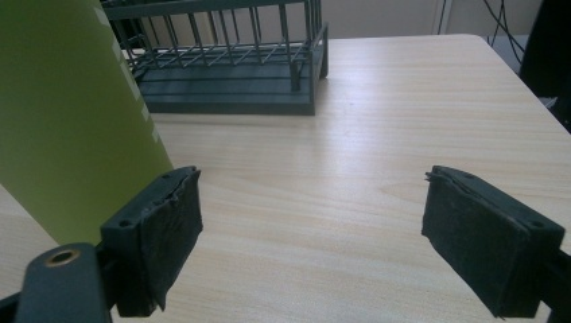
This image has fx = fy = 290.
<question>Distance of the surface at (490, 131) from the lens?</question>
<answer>224 millimetres.</answer>
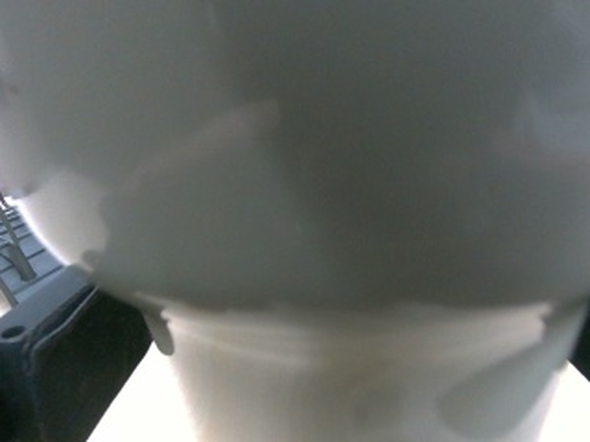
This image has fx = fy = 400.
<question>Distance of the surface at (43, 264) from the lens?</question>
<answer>281 millimetres.</answer>
